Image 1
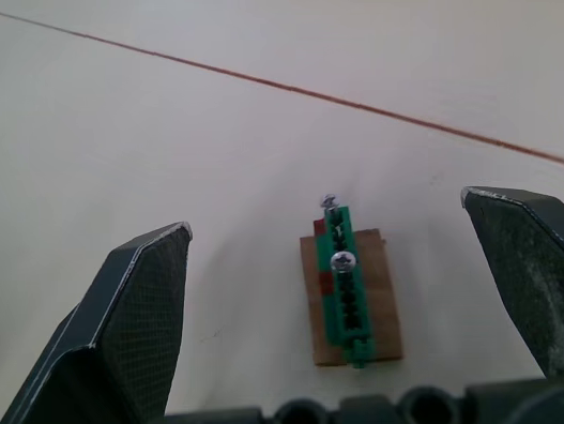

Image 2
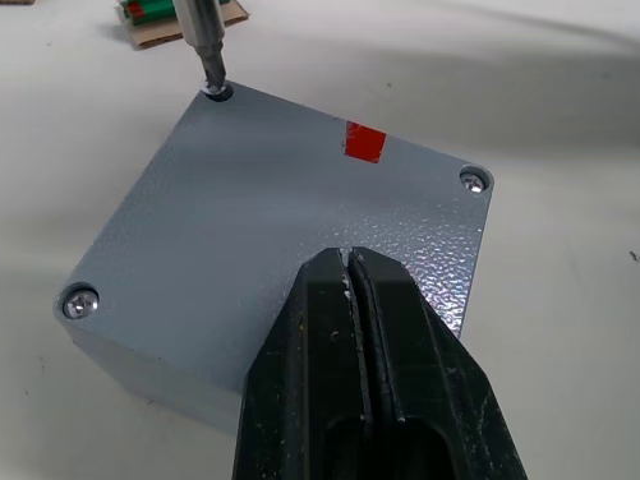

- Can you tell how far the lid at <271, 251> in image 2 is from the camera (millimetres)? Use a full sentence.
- The lid at <271, 251> in image 2 lies at roughly 99 mm from the camera.
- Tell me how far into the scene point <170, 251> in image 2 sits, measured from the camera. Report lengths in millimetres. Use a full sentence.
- From the lens, point <170, 251> in image 2 is about 96 mm away.
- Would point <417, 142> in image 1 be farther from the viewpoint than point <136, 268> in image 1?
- Yes
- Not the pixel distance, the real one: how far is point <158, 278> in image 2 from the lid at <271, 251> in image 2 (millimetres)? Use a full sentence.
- A string stretched from point <158, 278> in image 2 to the lid at <271, 251> in image 2 would measure 22 mm.
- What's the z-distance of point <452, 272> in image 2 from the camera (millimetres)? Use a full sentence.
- Looking through the camera, point <452, 272> in image 2 is about 103 mm away.
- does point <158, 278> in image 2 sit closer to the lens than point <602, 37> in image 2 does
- Yes
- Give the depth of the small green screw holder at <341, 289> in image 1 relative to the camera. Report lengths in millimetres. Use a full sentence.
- The estimated depth of the small green screw holder at <341, 289> in image 1 from the camera is 111 mm.
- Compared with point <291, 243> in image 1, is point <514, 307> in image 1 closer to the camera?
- Yes
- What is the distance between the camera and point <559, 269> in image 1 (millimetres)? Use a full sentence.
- The depth of point <559, 269> in image 1 is 65 mm.
